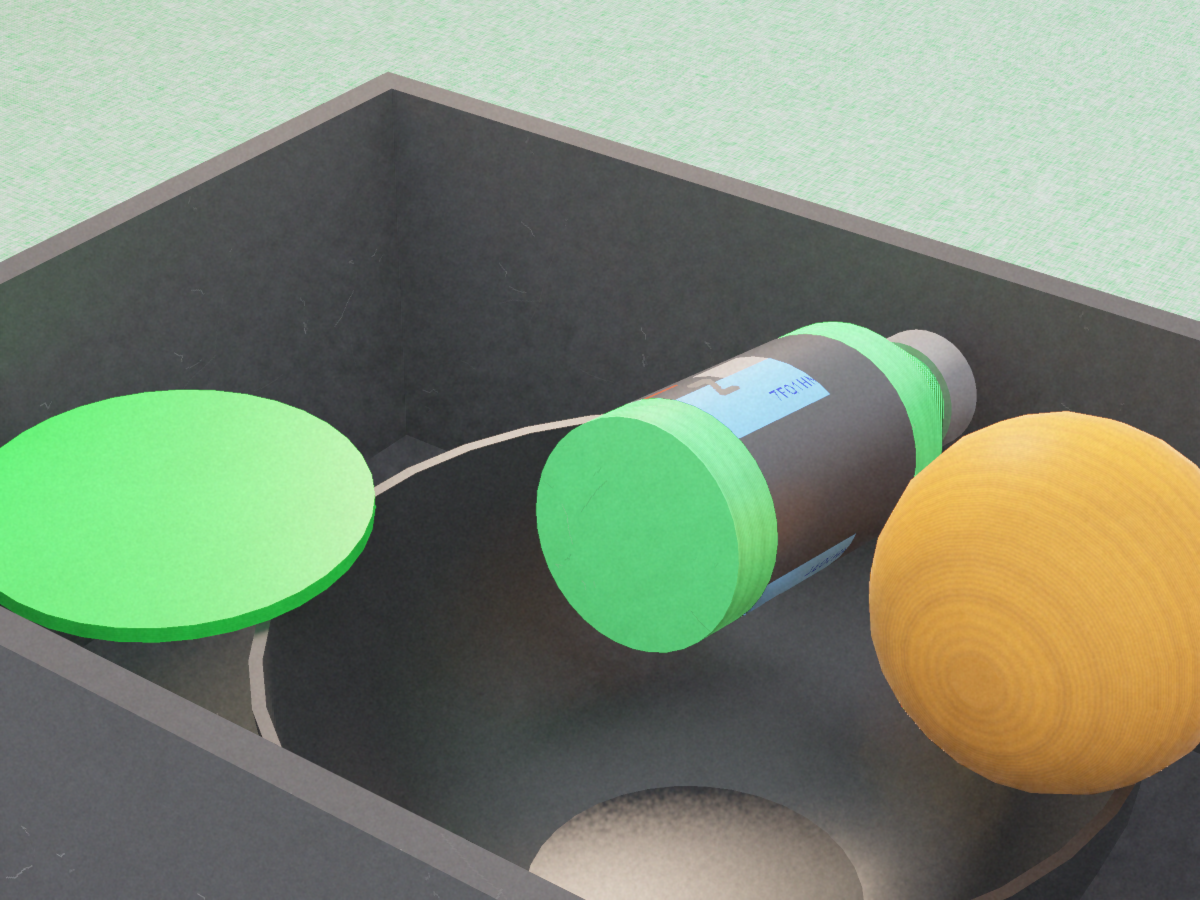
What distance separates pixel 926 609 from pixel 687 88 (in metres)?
2.467

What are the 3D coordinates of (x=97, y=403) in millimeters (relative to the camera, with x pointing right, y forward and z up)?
(-126, 608, 12)

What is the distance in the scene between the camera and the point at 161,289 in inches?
25.47

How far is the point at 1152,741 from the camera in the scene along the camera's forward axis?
0.467 m

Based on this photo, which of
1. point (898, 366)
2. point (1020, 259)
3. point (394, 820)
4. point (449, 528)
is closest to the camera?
point (394, 820)

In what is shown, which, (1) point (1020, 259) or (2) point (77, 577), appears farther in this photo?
(1) point (1020, 259)

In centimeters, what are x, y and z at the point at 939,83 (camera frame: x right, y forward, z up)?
(40.6, 291.2, 43.9)

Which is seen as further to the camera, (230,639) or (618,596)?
(230,639)

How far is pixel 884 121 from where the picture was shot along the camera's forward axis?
110.91 inches

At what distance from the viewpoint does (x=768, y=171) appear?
8.862 feet

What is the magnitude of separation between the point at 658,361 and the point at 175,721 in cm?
26.2

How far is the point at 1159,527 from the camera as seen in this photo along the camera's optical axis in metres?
0.461

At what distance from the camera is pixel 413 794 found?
58.5 centimetres

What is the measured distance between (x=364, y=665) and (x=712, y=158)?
7.160 feet

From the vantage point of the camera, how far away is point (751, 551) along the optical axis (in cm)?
49.9

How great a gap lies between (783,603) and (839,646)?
1.9cm

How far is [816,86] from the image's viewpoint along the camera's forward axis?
290.2 cm
